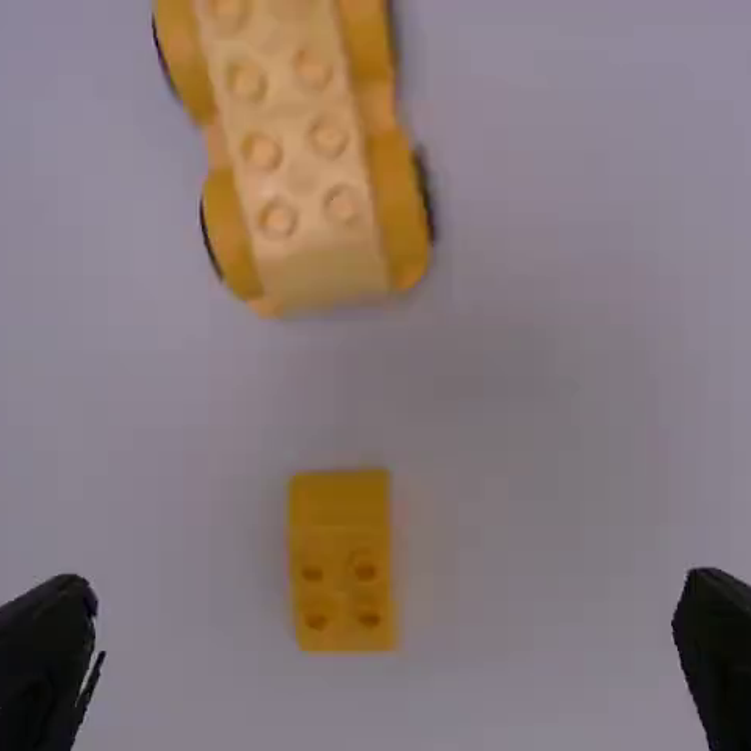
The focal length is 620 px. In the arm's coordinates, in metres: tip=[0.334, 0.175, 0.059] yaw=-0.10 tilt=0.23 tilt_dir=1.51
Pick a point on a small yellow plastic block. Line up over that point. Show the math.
Small yellow plastic block: pixel (340, 540)
Going straight down, the gripper lands at: (393, 426)
Offset right in the image ~ -0.015 m
Offset up in the image ~ -0.025 m
Image right, in the arm's axes = (cos(yaw), sin(yaw)) = (cos(-0.10), sin(-0.10)) = (0.995, -0.100)
Image up, in the arm's axes = (-sin(yaw), cos(yaw)) = (0.100, 0.995)
Move = offset right * image right + offset up * image up = -0.015 * (0.995, -0.100) + (-0.025) * (0.100, 0.995) = (-0.017, -0.023) m
New position = tip + move = (0.334, 0.175) + (-0.017, -0.023) = (0.317, 0.152) m
Length of the move = sqrt((-0.017)**2 + (-0.023)**2) = 0.029 m
Already lined up (within 0.02 m)? 0.029 >= 0.02, so no
